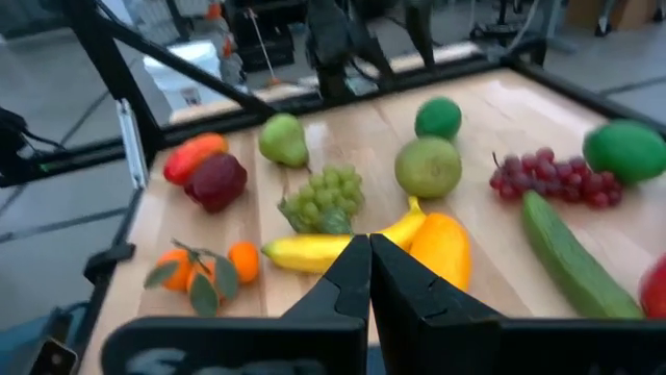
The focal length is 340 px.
Suppose the image is mirrored top-to-bottom; is the red apple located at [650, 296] then positioned higher in it than the green round fruit located at [429, 166]?
yes
If someone wrongly assumed the green round fruit located at [429, 166] and the red apple were equally far from the camera, would they underestimate or overestimate how big the green round fruit located at [429, 166] is compared with the red apple?
underestimate
A cursor meant for the green round fruit located at [429, 166] was placed on the red apple by mistake. Which direction, as seen in this photo, corrects it: left or right?
left
A curtain is lowered over the photo from its top edge. Which of the green round fruit located at [429, 166] or the red apple gets covered first?
the green round fruit
Suppose someone rolled the green round fruit located at [429, 166] directly at the red apple. Would it head toward the left or right of the photo?
right
Which edge should a side-to-side scan start from, right or left, if the cucumber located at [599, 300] is meant to come ahead of the banana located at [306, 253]?
right
